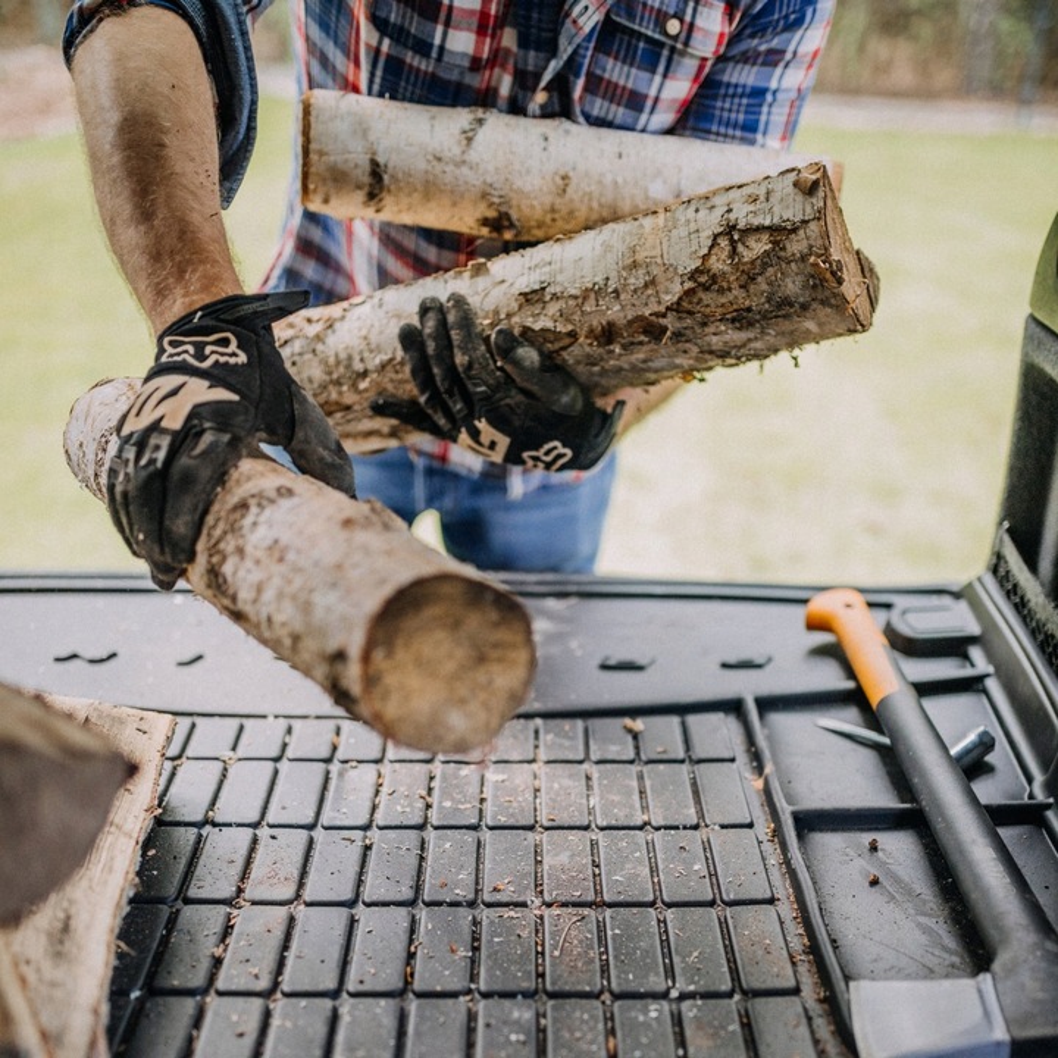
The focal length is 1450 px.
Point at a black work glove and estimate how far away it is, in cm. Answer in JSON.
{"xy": [210, 426], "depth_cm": 81.8}
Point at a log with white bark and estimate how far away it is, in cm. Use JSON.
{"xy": [616, 297], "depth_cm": 98.6}
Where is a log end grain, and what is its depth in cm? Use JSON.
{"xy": [447, 663], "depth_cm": 74.7}
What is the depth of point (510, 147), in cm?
108.0
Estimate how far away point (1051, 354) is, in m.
0.97
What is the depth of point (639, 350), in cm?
102.2
